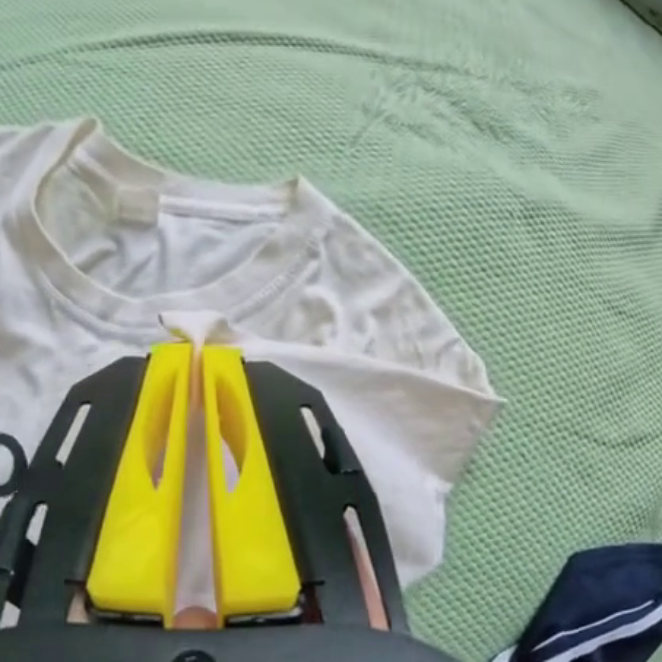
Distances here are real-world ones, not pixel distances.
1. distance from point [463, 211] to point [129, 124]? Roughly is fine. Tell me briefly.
Straight-line distance, point [463, 211] to point [129, 124]: 27 cm.
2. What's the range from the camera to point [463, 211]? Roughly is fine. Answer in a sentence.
In this image, the depth of point [463, 211] is roughly 32 cm.
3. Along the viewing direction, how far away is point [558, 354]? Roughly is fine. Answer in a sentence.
In camera coordinates, point [558, 354] has a depth of 32 cm.
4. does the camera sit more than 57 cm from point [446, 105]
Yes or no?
No.
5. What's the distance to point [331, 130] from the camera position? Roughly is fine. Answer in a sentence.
The distance between the lens and point [331, 130] is 31 cm.
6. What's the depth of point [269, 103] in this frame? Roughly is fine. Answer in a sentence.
From where the picture was taken, point [269, 103] is about 30 cm away.
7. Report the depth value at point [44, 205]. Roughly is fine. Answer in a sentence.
The range from the camera to point [44, 205] is 23 cm.
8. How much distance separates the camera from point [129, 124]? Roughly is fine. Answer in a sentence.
In camera coordinates, point [129, 124] has a depth of 26 cm.
